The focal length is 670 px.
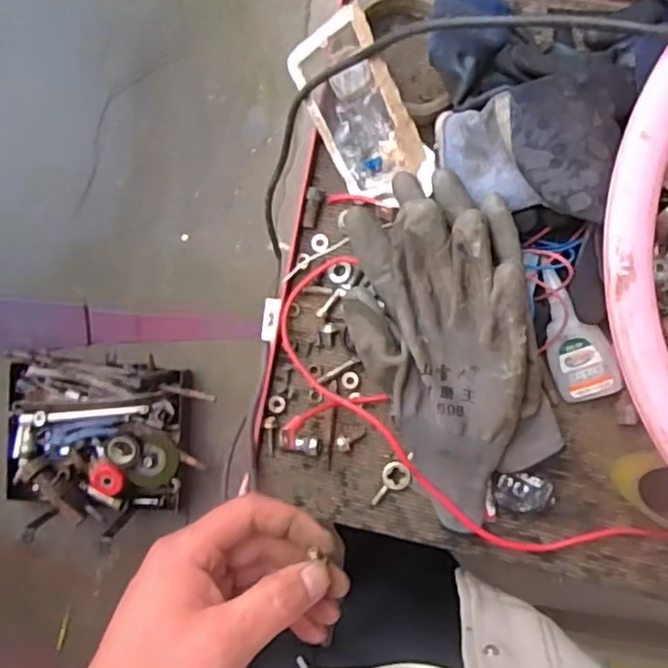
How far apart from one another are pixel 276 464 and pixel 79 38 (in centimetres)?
134.6

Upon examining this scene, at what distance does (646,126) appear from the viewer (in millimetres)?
335

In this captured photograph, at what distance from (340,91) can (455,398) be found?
223 millimetres

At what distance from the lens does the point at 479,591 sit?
50.5 centimetres

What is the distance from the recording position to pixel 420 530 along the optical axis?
0.475 meters

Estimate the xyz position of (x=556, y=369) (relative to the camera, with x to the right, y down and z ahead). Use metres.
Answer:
(0.151, 0.024, 0.456)

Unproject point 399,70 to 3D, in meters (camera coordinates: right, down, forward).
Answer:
(0.047, -0.187, 0.475)

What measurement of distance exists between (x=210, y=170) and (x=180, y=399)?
1.431ft

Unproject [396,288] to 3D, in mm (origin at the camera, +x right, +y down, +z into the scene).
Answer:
(40, -29, 428)

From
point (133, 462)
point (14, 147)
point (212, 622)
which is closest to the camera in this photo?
point (212, 622)

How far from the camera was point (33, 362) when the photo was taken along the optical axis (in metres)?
1.200

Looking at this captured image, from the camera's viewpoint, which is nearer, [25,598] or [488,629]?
[488,629]

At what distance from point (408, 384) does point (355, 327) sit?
0.163ft

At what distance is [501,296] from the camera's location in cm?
37.9

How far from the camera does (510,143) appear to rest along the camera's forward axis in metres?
0.393

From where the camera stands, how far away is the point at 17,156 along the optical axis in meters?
1.431

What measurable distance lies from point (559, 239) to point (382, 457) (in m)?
0.193

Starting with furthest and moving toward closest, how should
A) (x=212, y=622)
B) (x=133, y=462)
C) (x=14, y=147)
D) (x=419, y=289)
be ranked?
(x=14, y=147) > (x=133, y=462) > (x=419, y=289) > (x=212, y=622)

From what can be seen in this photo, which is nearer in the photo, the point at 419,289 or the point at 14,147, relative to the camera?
the point at 419,289

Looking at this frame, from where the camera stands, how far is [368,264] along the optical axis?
44.3 centimetres

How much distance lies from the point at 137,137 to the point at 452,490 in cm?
109.7

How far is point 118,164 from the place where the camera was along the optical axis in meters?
1.315

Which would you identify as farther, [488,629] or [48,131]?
[48,131]
